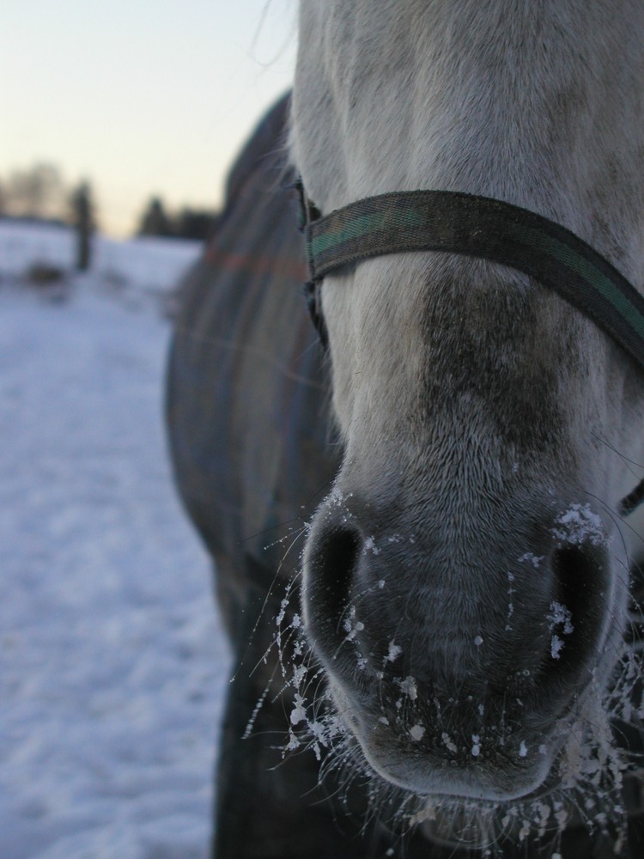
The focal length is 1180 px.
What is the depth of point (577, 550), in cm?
91.3
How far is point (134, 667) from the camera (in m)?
2.663
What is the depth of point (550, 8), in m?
0.982
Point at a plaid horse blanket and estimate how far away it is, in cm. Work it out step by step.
Position in the image: (249, 377)
Opposite edges: (239, 597), (287, 95)
Size in the image = sqrt((287 - 239)**2 + (597 - 95)**2) = 504 px
Real size ~ 85.0 cm
Distance = focal length * real size / size in the image = 1180 * 85.0 / 504 = 199.0 cm
